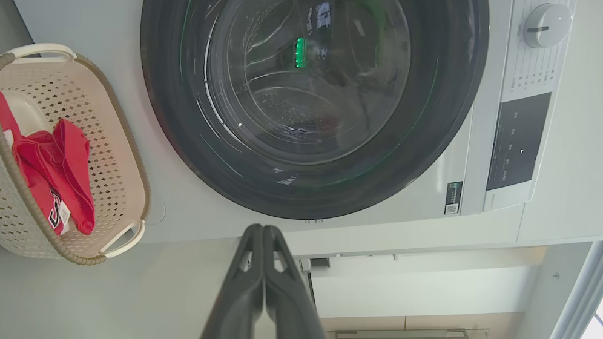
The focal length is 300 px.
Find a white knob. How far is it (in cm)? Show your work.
Location: (547, 25)
Edge pixels: (546, 47), (548, 3)
Apparent size = sqrt((548 - 546)**2 + (47 - 3)**2) = 44 px
Actual size ~ 5.9 cm
Distance from the camera = focal length * actual size / apparent size = 300 * 5.9 / 44 = 40.2 cm
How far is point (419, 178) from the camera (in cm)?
52.6
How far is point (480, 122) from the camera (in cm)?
47.6
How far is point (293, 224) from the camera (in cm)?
58.8
